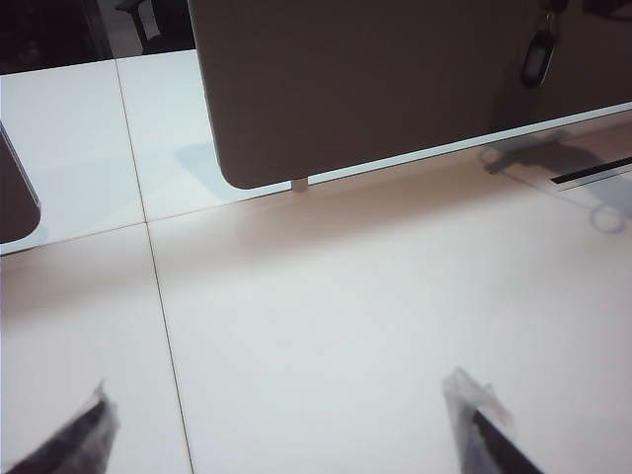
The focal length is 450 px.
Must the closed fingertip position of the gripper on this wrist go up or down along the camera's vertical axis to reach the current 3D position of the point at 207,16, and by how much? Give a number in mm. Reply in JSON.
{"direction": "up", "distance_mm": 251}

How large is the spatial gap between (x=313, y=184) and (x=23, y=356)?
0.381 metres

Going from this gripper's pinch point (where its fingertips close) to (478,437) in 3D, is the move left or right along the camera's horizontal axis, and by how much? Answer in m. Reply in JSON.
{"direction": "right", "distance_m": 0.039}

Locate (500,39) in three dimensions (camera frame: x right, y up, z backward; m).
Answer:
(0.224, 0.254, -0.576)

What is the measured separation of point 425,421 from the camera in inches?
13.55

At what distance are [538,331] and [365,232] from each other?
0.689 ft

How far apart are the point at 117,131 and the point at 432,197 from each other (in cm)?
53.9

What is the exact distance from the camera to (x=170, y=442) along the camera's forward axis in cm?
33.6

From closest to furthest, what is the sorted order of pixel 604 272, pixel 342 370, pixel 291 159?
1. pixel 342 370
2. pixel 604 272
3. pixel 291 159

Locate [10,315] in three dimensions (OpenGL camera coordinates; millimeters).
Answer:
(-308, -76, -441)

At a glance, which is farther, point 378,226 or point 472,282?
point 378,226

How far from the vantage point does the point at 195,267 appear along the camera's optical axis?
0.489 meters

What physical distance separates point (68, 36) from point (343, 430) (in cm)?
310.2

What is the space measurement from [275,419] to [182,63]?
0.938m

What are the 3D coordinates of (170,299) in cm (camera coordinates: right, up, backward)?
(-15.5, -6.2, -45.2)

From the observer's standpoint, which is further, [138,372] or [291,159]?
[291,159]

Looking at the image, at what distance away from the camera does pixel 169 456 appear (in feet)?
1.075

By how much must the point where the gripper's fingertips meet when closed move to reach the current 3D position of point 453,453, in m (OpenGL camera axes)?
(0.102, -0.117, -0.230)

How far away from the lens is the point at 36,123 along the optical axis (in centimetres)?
79.7

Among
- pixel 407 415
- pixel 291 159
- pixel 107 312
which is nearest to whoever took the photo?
pixel 407 415

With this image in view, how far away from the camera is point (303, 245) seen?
515mm

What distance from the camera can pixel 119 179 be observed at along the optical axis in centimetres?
64.0

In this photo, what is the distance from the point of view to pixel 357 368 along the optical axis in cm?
38.2

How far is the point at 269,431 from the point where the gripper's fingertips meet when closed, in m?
0.271

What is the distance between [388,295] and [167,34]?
263.2 cm

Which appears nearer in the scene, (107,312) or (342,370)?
(342,370)

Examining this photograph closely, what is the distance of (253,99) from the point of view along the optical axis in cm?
49.8
